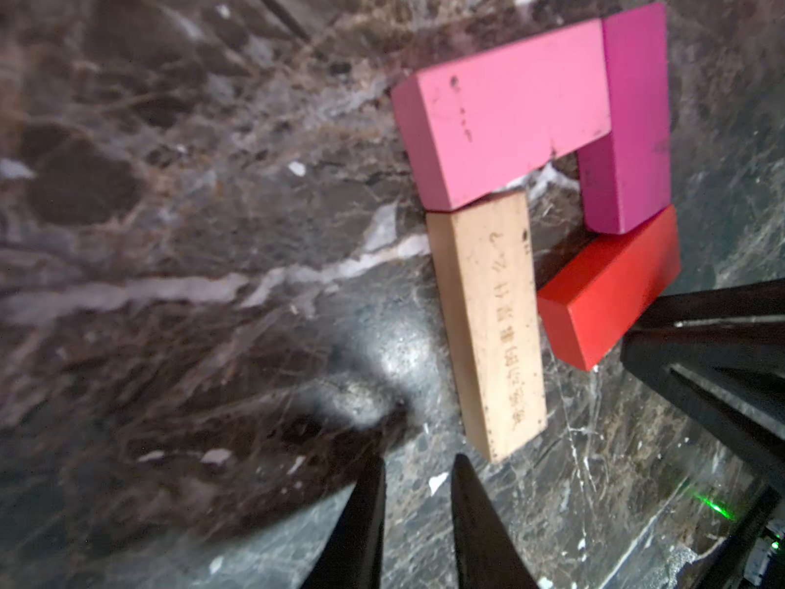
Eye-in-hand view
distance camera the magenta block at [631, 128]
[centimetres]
10.4 cm or so.
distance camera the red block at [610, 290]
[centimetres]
11.3 cm or so.
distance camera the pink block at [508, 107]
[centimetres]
8.1 cm or so.
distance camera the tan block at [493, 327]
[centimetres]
9.3 cm or so.
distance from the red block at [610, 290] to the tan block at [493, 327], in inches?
approx 2.0 in
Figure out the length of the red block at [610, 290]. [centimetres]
It measures roughly 6.4 cm.
